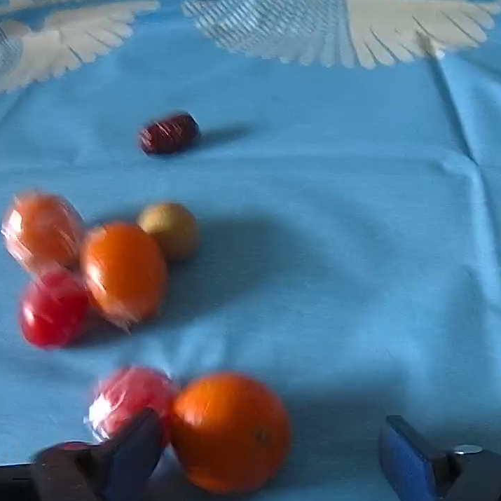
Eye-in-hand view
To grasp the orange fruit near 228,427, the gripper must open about 1.4 inches.
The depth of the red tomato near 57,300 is 7.8 inches.
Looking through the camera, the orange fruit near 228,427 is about 5.8 inches away.
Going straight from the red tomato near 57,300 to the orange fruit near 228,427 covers 3.8 inches.
